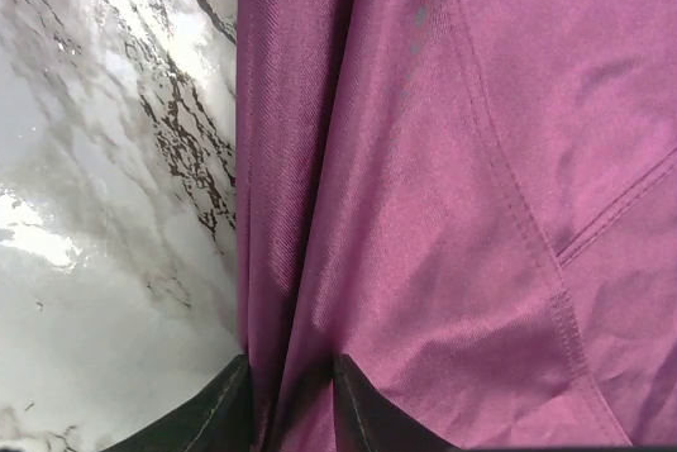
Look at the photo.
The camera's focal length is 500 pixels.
What distance is the cloth at column 476, row 171 from the camera at in m? Return JSON.
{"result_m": 0.145}
Where does the cloth at column 476, row 171 sit, left or right, with respect to the gripper? Return JSON.
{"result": "right"}
